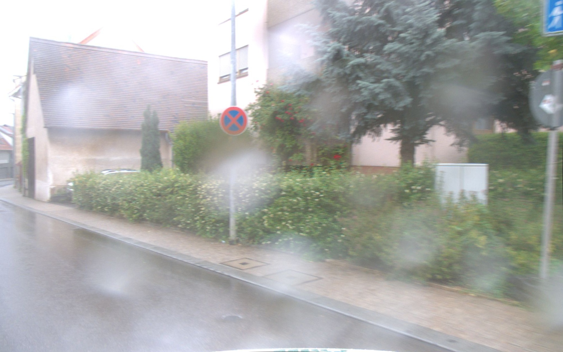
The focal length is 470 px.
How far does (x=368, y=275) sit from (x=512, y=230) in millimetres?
2064

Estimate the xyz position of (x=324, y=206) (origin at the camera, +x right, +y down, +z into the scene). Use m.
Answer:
(0.64, 0.54, 7.91)

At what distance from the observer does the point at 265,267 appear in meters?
7.75

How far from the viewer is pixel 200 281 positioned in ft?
37.1

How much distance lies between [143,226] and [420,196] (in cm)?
893

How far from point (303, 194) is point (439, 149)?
822cm

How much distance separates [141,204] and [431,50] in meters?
10.1

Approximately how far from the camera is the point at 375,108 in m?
9.22

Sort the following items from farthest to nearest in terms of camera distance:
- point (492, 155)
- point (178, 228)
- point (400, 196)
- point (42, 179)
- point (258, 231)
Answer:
1. point (42, 179)
2. point (492, 155)
3. point (178, 228)
4. point (258, 231)
5. point (400, 196)

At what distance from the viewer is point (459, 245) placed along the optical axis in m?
5.91

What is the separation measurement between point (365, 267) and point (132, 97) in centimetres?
2617

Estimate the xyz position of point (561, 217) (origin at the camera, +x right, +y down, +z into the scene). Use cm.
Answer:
(384, 59, 661)

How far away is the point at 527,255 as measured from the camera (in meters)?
5.64

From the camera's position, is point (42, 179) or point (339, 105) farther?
point (42, 179)

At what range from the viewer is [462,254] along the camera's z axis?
232 inches

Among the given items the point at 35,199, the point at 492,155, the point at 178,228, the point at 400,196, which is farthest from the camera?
the point at 35,199

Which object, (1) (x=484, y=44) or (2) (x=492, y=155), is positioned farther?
(2) (x=492, y=155)

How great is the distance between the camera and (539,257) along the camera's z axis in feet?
18.3

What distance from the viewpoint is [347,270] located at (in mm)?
7437

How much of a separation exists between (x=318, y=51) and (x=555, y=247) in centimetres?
540

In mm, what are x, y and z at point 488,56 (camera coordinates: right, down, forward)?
(3738, -2053, 8762)

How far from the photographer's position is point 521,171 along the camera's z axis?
736cm

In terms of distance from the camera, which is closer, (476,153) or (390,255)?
(390,255)
